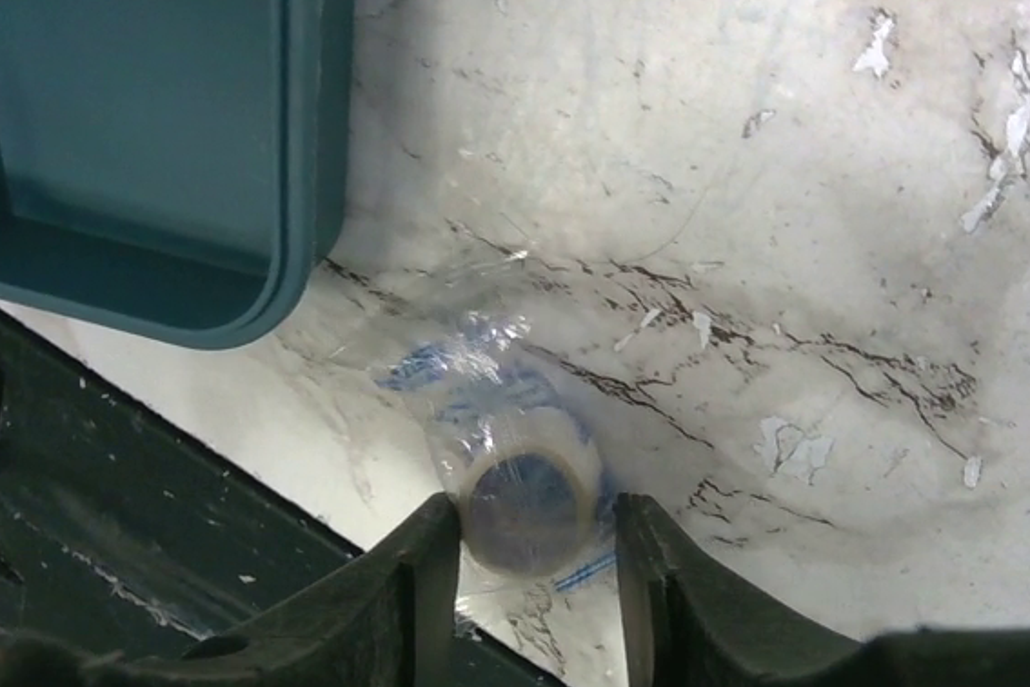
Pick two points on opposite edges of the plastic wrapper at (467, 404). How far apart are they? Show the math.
Real size ≈ 6.6 cm
Endpoints: (418, 278), (537, 580)
Size in pixels = √((537 - 418)² + (580 - 278)²) = 325 px
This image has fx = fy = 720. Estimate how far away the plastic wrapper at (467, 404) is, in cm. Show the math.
Distance = focal length · real size / size in pixels = 720 · 6.6 / 325 = 14.6 cm
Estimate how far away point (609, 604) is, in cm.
16.6
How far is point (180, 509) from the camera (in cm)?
19.7
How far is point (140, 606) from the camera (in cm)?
21.9
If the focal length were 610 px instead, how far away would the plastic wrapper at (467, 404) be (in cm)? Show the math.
Distance = focal length · real size / size in pixels = 610 · 6.6 / 325 = 12.4 cm
